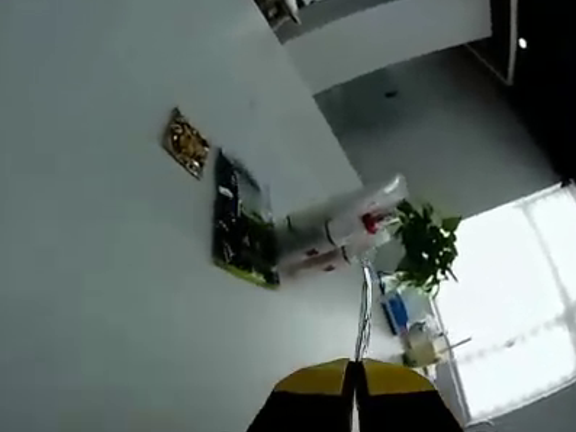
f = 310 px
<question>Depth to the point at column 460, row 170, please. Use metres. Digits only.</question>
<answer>2.445</answer>
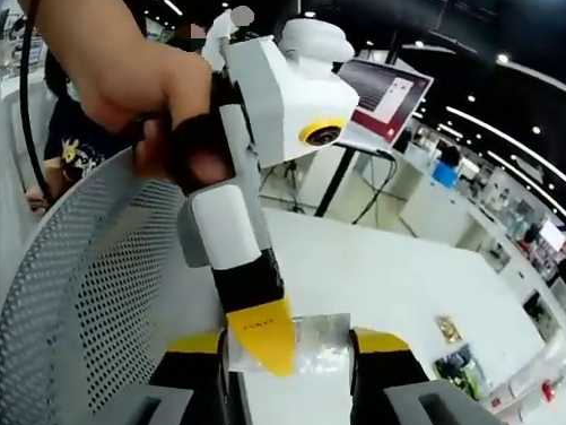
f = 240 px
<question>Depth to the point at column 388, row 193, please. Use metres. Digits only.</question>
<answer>3.697</answer>
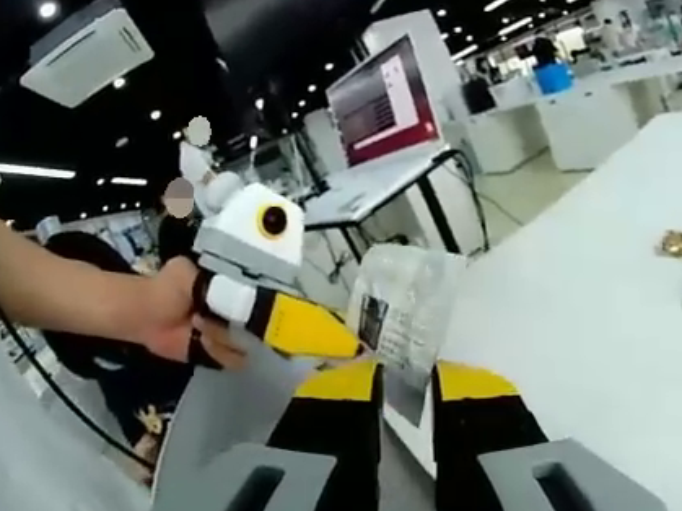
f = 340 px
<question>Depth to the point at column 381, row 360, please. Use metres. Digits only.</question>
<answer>0.137</answer>
